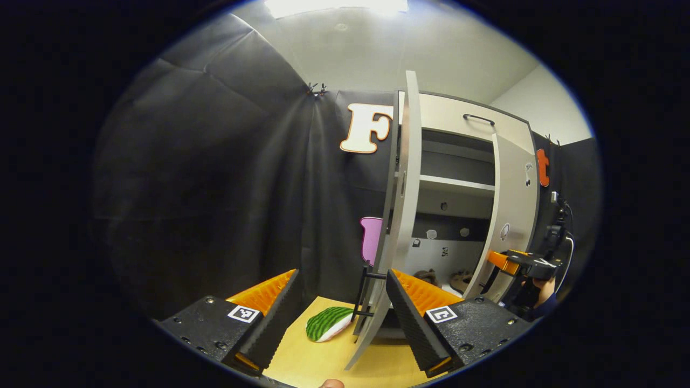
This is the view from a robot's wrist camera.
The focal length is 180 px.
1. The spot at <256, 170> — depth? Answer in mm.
515 mm.
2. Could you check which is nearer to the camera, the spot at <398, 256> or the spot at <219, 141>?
The spot at <398, 256>.
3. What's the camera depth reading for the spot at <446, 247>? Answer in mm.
668 mm.
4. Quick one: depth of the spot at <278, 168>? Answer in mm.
636 mm.
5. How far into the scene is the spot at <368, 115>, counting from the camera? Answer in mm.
798 mm.
